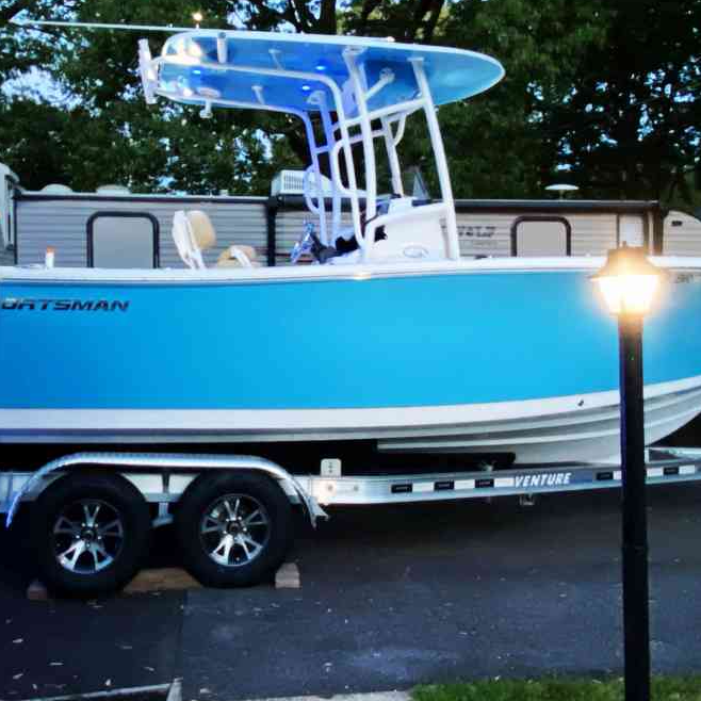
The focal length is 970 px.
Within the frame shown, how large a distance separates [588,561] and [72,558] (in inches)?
126

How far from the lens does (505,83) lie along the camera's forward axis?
1416cm

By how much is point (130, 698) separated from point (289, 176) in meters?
4.05

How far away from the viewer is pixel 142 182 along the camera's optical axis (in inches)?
574

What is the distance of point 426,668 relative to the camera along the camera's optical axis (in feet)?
14.8

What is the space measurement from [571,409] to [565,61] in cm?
991

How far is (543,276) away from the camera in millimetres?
5710

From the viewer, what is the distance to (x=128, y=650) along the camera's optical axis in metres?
4.67

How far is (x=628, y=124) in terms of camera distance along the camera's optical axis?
831 inches

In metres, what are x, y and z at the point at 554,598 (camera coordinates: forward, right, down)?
(5.54, 1.11, 1.36)

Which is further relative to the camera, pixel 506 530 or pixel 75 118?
pixel 75 118

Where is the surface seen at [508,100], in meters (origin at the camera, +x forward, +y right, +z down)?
(14.31, 2.32, -3.73)

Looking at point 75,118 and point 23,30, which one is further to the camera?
point 23,30

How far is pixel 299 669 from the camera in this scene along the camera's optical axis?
176 inches

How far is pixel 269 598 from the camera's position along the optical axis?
5.49 metres

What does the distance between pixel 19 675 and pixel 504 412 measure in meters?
3.10

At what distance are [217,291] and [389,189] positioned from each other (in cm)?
320

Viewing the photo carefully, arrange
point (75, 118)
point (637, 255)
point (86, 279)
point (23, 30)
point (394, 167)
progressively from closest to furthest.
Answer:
point (637, 255)
point (86, 279)
point (394, 167)
point (75, 118)
point (23, 30)

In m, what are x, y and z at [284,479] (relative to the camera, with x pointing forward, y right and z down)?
(5.51, -0.38, 0.72)

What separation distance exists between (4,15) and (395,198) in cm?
1842

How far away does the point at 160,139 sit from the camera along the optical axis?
14.2 metres

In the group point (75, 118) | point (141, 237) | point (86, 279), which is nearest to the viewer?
point (86, 279)

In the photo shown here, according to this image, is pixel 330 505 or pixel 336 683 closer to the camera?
pixel 336 683
